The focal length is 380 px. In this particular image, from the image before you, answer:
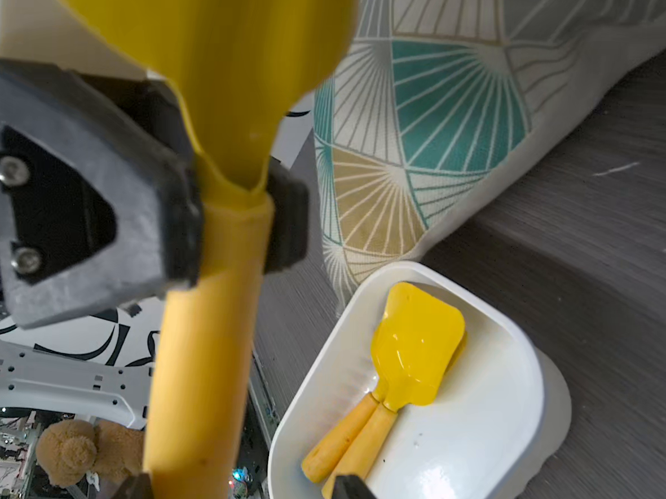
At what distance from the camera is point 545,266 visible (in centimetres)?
31.0

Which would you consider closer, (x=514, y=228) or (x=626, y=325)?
(x=626, y=325)

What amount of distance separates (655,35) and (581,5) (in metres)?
0.059

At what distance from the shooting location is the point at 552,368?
248 millimetres

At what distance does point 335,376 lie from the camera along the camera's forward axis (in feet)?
1.158

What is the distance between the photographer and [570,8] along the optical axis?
0.204 meters

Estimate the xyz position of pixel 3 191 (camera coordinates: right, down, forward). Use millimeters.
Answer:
(-85, -15, 84)

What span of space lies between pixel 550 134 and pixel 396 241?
10.5 centimetres

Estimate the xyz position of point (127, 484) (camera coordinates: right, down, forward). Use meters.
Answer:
(-0.047, 0.050, 0.076)

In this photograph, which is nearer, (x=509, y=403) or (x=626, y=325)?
(x=626, y=325)

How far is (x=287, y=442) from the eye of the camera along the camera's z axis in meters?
0.356

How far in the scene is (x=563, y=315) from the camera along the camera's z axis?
0.954 feet

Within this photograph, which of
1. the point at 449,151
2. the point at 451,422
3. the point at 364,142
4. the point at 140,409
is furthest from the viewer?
the point at 140,409

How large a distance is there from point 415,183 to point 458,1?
9.3 centimetres

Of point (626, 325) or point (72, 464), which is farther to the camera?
point (72, 464)

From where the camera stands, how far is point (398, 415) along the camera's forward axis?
34.1 cm

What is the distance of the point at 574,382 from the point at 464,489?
0.336 feet

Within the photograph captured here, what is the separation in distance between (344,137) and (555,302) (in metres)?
0.181

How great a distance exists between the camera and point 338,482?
88 mm

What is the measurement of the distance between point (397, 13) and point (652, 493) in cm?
28.2

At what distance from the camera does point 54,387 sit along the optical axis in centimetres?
35.4

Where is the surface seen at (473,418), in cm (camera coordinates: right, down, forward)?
(10.0, 11.8, 30.4)

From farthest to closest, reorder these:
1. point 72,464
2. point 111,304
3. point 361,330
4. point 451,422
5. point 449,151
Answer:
point 72,464 > point 361,330 > point 451,422 > point 449,151 > point 111,304
